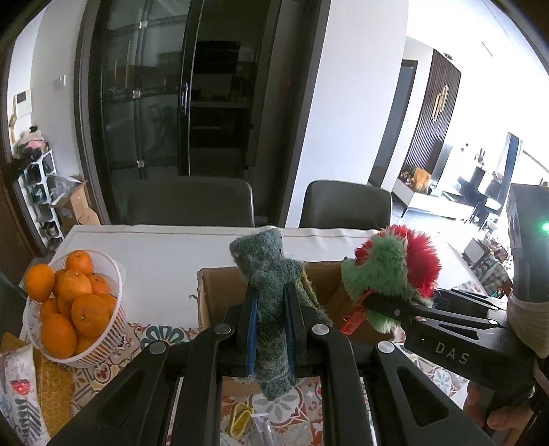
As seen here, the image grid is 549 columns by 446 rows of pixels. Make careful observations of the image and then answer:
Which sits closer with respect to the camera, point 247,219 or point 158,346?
point 158,346

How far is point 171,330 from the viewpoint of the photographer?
315 mm

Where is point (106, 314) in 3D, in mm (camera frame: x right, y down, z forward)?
(-255, 134, 226)

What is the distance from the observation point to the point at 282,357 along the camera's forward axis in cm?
10.3

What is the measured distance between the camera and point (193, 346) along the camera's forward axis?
6.2cm

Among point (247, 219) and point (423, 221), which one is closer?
point (247, 219)

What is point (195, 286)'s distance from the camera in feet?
1.331

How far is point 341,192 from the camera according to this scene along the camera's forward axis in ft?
2.218

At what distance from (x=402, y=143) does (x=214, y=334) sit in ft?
10.002

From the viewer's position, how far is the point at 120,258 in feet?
1.366

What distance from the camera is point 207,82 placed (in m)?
2.500

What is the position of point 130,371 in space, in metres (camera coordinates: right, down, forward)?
(-0.047, 0.047, 0.045)

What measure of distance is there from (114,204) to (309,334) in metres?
1.853

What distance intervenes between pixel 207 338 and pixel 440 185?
11.942 ft

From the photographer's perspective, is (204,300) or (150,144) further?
(150,144)

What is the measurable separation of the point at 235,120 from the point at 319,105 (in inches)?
79.57

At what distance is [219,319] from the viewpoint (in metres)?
0.322

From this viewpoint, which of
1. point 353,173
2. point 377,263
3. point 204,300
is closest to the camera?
point 377,263

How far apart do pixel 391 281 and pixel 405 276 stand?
0.010 metres

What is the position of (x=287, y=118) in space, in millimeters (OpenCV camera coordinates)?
(92, -731, 1371)

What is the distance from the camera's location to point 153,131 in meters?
1.143

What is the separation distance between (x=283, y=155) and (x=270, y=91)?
491 mm

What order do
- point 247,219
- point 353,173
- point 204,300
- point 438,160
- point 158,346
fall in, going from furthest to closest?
1. point 438,160
2. point 353,173
3. point 247,219
4. point 204,300
5. point 158,346
